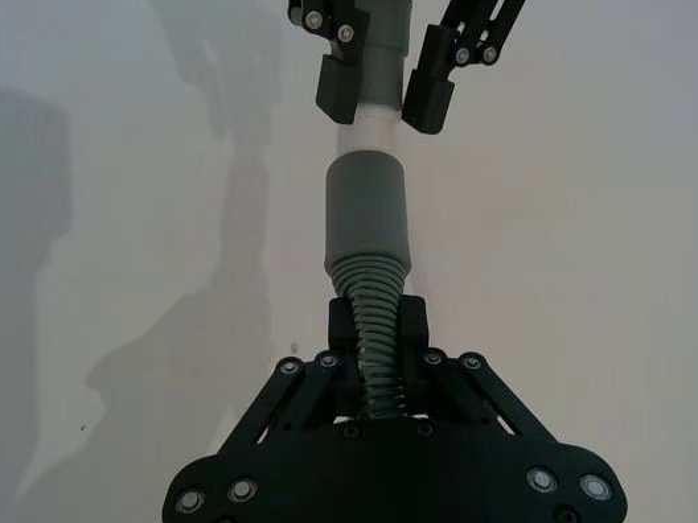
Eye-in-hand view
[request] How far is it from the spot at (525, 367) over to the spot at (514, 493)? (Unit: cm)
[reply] 31.2
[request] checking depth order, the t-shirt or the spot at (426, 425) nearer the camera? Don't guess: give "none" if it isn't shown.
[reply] none
